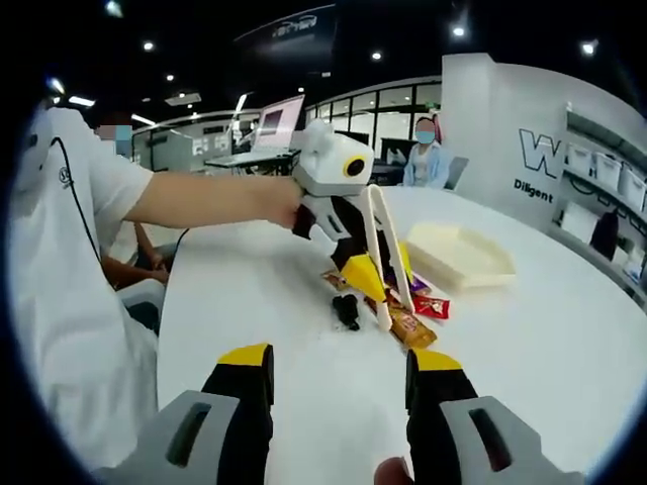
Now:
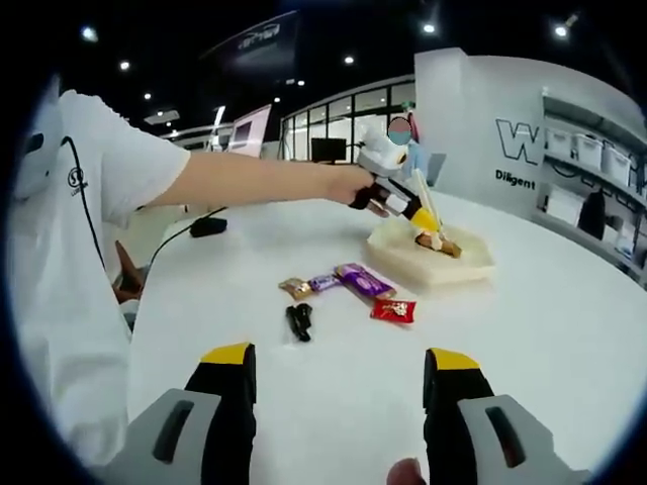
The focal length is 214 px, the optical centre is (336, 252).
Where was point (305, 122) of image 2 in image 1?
[328, 114]
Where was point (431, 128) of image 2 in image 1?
[454, 131]
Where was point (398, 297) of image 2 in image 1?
[434, 295]
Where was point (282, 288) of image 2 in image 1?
[325, 278]
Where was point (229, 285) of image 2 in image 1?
[270, 271]
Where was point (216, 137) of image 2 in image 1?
[237, 123]
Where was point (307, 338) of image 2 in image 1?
[357, 328]
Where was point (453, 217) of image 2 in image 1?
[475, 224]
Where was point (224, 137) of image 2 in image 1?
[246, 123]
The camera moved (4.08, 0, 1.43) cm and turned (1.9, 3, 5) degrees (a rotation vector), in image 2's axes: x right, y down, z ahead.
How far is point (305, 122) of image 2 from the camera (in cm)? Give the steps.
In image 1: (328, 114)
Lens distortion: too large to triangulate
Depth ≈ 472.5 cm
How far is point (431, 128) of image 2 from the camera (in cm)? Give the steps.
In image 1: (454, 131)
Lens distortion: too large to triangulate
Depth ≈ 254.5 cm
